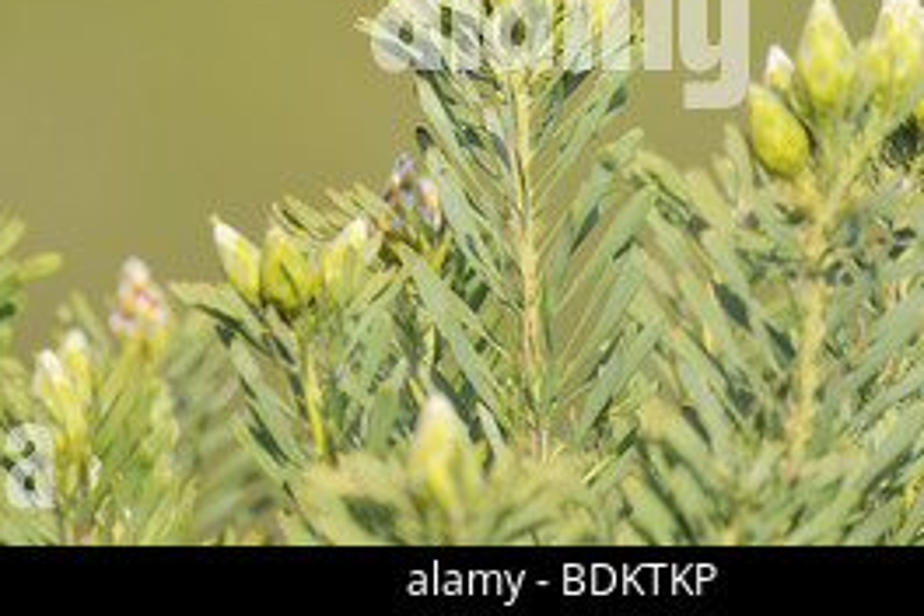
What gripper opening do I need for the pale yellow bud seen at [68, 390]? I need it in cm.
2.5
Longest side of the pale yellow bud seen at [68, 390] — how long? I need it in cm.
5.1
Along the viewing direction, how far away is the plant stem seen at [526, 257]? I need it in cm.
103.2
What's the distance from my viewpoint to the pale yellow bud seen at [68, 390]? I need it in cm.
97.3
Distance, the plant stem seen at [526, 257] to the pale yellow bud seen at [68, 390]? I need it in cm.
20.5
